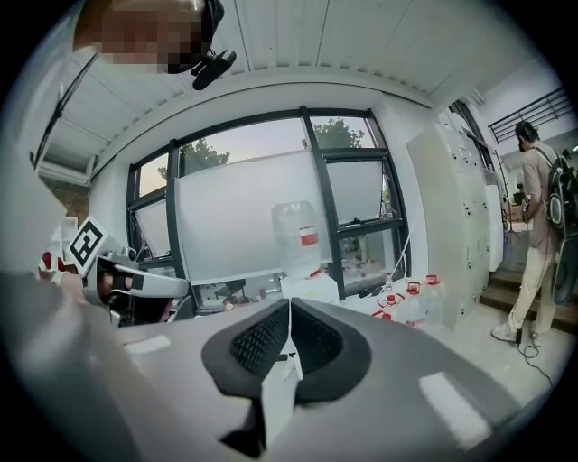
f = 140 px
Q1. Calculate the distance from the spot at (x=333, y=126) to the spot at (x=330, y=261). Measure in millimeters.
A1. 1615mm

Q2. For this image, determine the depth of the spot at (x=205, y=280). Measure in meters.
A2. 1.310m

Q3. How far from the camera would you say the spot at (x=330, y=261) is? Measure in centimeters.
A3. 131.8cm

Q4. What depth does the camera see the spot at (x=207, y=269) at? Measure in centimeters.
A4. 131.5cm

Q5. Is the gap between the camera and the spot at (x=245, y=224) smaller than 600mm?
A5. No

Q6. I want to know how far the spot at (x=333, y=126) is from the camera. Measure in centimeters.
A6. 142.7cm

